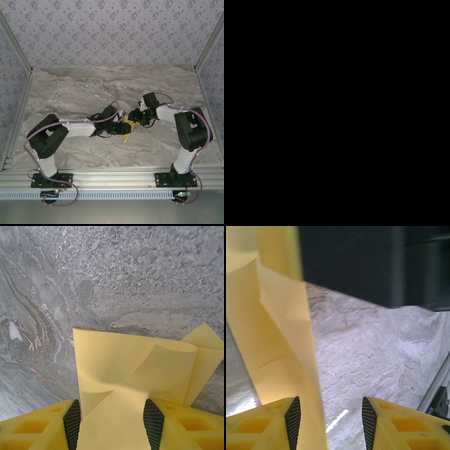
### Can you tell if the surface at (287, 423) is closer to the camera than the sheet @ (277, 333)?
yes

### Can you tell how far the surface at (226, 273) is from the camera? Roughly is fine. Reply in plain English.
Judging by eye, the surface at (226, 273) is 4 in from the camera.

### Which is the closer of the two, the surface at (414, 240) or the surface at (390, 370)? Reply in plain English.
Comparing how far the surface at (414, 240) and the surface at (390, 370) are from the camera, the nearer is the surface at (414, 240).

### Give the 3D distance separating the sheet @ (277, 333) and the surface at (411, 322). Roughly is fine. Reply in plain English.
Going straight from the sheet @ (277, 333) to the surface at (411, 322) covers 9 in.

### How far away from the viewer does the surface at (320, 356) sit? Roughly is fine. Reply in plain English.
Relative to the camera, the surface at (320, 356) sits at a depth of 6 in.

